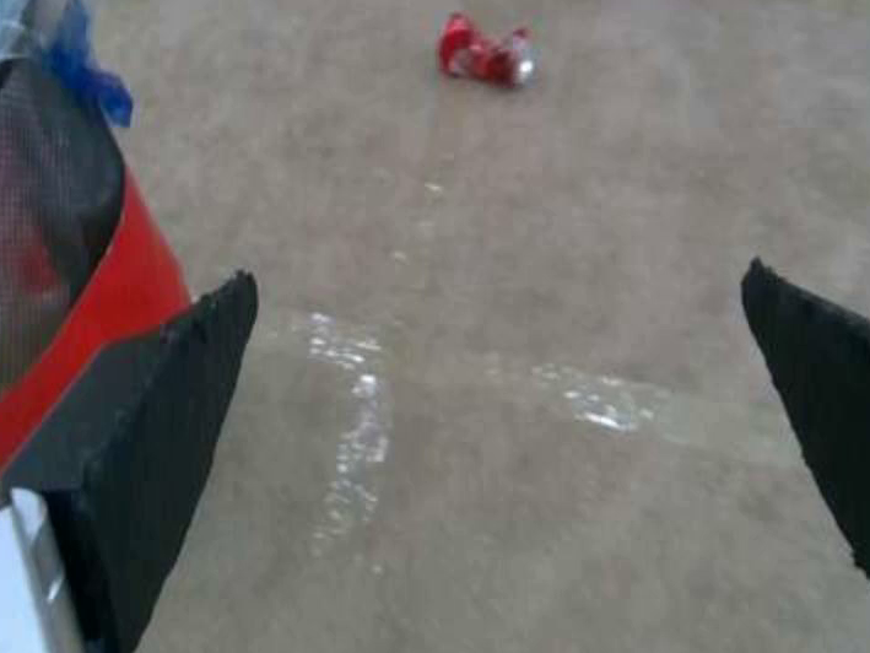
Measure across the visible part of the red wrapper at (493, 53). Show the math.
Actual size ≈ 12.5 cm
Edges: (439, 40), (534, 64)
Size in the image = √((534 − 439)² + (64 − 40)²) = 98 px
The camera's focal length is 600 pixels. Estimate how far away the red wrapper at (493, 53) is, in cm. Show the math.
Depth = focal length × actual size ÷ size in the image = 600 × 12.5 ÷ 98 = 76.5 cm
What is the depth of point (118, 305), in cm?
34.8
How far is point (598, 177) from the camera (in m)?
0.696
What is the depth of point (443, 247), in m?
0.646
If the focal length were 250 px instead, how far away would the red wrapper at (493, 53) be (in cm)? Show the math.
Depth = focal length × actual size ÷ size in the image = 250 × 12.5 ÷ 98 = 31.9 cm
